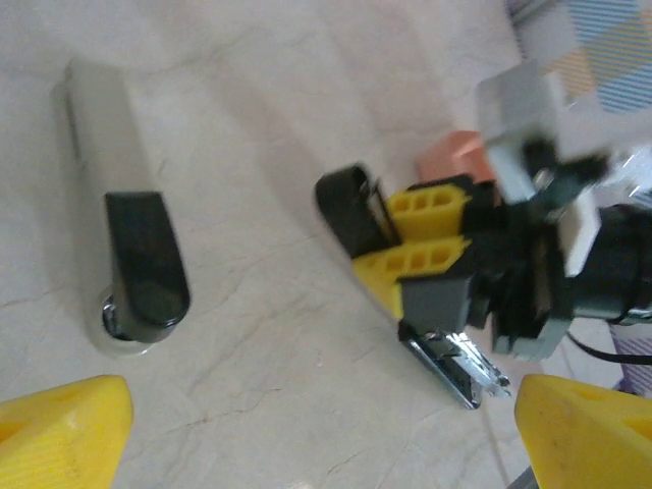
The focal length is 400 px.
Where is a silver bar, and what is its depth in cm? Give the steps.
Position in the image: (127, 256)
Edge pixels: (112, 269), (184, 271)
Apparent size = sqrt((184 - 112)^2 + (271 - 269)^2) = 72 px
Physical size: about 2.9 cm
Depth = focal length * physical size / apparent size = 400 * 2.9 / 72 = 16.1 cm
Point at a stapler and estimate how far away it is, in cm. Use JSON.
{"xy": [448, 368], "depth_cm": 32.5}
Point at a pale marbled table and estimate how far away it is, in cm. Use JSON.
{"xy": [256, 337], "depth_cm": 25.6}
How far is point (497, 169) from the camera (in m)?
0.153
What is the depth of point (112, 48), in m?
0.246
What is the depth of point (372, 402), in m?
0.301
